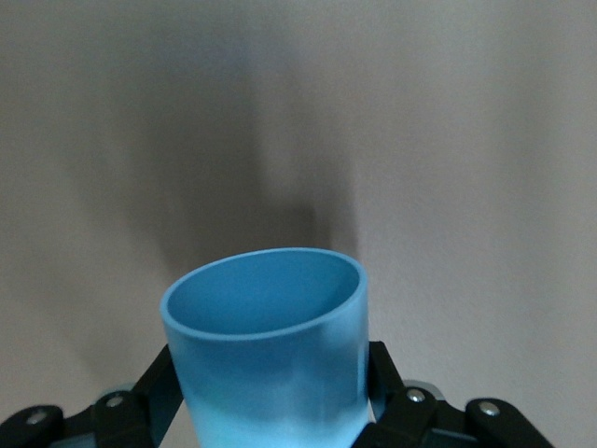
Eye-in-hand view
Prompt: Find the depth of the spot at pixel 326,305.
Response: 16.2 cm

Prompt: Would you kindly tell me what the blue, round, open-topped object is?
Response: A cup

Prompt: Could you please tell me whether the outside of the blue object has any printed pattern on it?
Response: No, the visible outside is plain blue with no printed pattern.

Prompt: Relative to the camera, is the spot at pixel 327,426 farther off than the spot at pixel 536,193?
Response: no

Prompt: The cup @ 270,355 — depth?
Response: 10.4 cm

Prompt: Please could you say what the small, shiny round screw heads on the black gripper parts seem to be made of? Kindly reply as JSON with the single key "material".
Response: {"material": "metal"}

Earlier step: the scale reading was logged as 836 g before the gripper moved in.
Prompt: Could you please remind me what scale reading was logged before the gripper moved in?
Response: The logged scale reading was 836 g.

